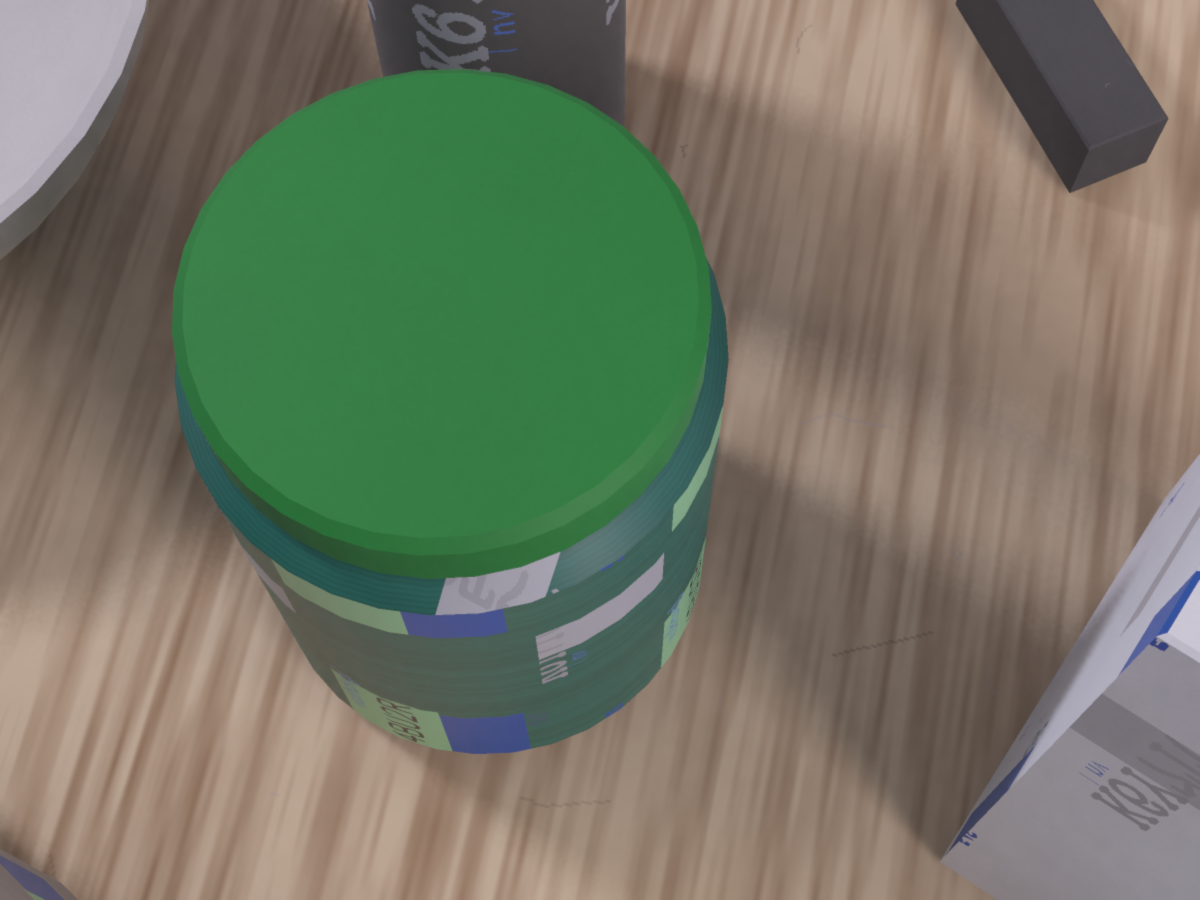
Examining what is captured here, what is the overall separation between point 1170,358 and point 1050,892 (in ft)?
0.43

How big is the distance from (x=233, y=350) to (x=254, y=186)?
0.091ft

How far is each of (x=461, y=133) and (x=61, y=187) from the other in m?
0.12

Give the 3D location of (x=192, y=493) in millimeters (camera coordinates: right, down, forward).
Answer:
(-87, 9, 403)

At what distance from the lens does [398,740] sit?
0.38m

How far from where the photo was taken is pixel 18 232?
0.37 m

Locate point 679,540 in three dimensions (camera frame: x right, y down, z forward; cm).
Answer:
(1.3, 1.5, 31.4)

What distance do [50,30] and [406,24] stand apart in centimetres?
11.6

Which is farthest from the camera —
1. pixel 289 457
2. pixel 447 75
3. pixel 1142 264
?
pixel 1142 264

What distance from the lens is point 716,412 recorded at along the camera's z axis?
29.7 cm

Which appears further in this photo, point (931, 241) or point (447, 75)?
point (931, 241)

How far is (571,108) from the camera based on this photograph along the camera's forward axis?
0.29 meters

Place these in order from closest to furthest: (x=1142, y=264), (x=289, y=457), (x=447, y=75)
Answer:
(x=289, y=457) < (x=447, y=75) < (x=1142, y=264)

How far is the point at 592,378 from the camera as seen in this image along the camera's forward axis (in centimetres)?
27.8

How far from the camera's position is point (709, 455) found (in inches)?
11.83

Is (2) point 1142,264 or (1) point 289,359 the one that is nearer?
(1) point 289,359

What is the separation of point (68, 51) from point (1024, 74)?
21.7 centimetres

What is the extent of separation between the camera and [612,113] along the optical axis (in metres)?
0.41

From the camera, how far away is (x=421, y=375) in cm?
27.8

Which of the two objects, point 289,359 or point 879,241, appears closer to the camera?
point 289,359

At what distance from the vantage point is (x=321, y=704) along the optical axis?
386 mm

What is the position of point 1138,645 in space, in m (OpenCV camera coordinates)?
(0.068, 0.025, 0.238)

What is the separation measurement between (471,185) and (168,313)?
0.15m
